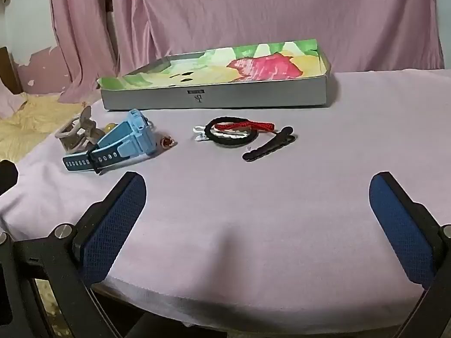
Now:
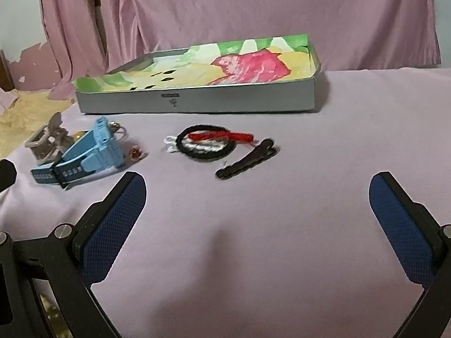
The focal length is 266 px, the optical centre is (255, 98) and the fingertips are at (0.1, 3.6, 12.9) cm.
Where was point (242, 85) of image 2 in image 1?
[261, 82]
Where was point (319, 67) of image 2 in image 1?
[329, 68]
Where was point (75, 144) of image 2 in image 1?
[109, 133]
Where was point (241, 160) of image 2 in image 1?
[264, 145]
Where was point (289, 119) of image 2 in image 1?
[304, 112]
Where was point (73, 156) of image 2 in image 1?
[109, 142]
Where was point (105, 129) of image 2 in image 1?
[140, 118]
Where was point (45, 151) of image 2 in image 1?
[74, 142]
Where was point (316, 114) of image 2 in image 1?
[328, 108]
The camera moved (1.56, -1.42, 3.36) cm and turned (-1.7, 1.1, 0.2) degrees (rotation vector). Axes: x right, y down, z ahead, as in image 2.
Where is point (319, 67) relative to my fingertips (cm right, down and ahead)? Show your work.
In image 1: (329, 68)
Lens distortion: small
With the camera's turn undone = (329, 68) rotated by (1.7, -1.1, -0.2) degrees = (324, 60)
Parallax in y = 60 − 67 = -7 px, too small to triangulate
Estimated depth ≈ 31.1 cm
Right of the camera ≈ 7.7 cm
Down from the camera ≈ -3.8 cm
Offset = (right, down, depth) − fingertips = (7.7, -3.8, 31.1) − (0.1, 3.6, 12.9) = (7.6, -7.4, 18.2) cm
Would the fingertips close on that exact spot? no
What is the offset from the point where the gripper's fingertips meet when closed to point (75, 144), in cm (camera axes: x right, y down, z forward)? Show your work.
In image 1: (109, 133)
Lens distortion: too large to triangulate
Estimated depth ≈ 21.4 cm
Right of the camera ≈ -17.6 cm
Down from the camera ≈ 4.5 cm
Offset = (right, down, depth) − fingertips = (-17.6, 4.5, 21.4) − (0.1, 3.6, 12.9) = (-17.7, 0.9, 8.5) cm
Would the fingertips close on that exact spot? no
